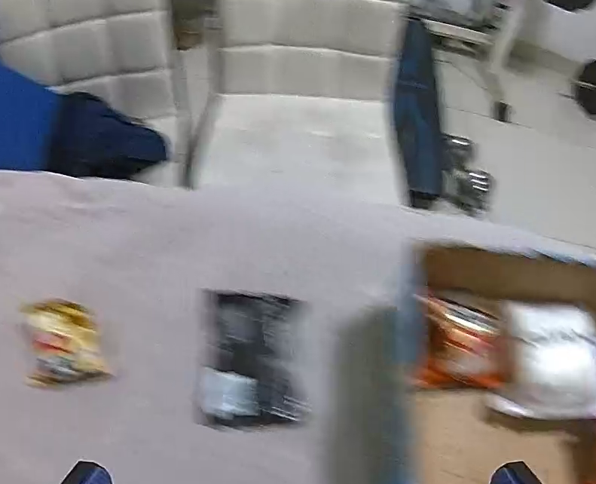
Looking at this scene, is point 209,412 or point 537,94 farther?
point 537,94

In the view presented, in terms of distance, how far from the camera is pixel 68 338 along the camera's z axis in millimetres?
359

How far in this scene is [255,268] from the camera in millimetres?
438

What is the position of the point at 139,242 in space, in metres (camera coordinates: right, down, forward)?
(-0.159, -0.003, 0.447)

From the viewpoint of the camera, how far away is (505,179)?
1.553m

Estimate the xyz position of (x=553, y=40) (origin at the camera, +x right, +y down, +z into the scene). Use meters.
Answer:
(1.259, -1.080, 1.928)

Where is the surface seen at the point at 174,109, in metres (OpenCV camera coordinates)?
(-0.271, -0.303, 0.984)

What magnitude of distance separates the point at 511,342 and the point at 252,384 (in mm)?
232

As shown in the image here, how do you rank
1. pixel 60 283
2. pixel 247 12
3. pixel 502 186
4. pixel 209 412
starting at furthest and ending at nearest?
pixel 502 186
pixel 247 12
pixel 60 283
pixel 209 412

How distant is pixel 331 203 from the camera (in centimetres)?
48.4

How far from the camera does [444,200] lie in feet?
4.723

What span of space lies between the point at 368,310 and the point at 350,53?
72.8cm

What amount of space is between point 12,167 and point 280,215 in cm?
58.6

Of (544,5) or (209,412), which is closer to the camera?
(209,412)

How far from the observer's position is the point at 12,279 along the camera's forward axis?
41.5cm

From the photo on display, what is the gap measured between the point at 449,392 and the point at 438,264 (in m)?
0.120

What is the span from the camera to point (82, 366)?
1.193 feet

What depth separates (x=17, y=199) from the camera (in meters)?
0.469

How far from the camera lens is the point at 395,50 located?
3.112ft

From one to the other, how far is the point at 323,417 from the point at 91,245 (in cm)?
28.6

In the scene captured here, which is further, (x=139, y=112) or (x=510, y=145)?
(x=510, y=145)

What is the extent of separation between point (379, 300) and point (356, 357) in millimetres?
62

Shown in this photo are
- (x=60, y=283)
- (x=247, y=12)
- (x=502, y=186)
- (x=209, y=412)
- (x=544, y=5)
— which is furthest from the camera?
(x=544, y=5)
